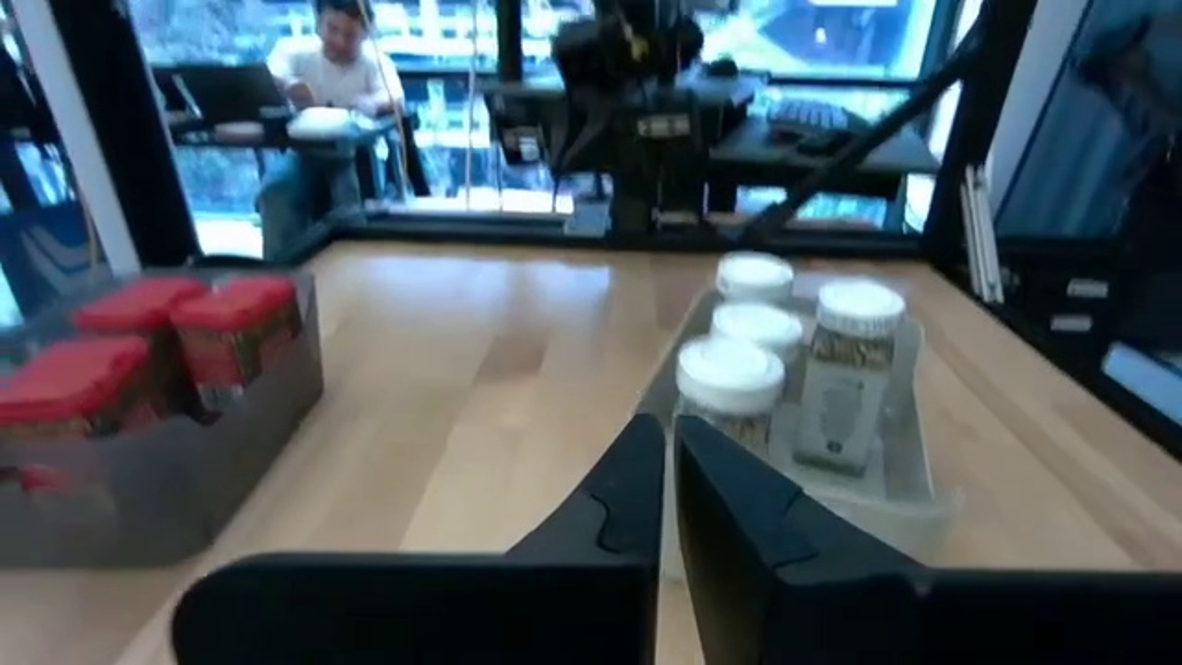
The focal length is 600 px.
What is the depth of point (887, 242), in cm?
71.5
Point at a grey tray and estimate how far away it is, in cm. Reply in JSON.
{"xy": [170, 473], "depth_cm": 27.1}
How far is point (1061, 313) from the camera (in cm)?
70.7
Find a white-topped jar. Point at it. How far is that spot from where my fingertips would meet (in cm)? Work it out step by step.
Where the fingertips would meet: pixel (651, 443), depth ≈ 11.0 cm
White-topped jar: pixel (859, 305), depth ≈ 31.3 cm
Forward = object depth - fingertip depth = 31.3 - 11.0 = 20.3 cm
Right of the fingertips ≈ 12.8 cm
Down from the fingertips ≈ -3.6 cm
Total distance = √(forward² + right² + down²) = √(20.3² + 12.8² + (-3.6)²) = 24.3 cm
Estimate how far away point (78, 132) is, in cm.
106.8
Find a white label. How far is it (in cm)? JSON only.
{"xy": [843, 388], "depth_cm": 33.0}
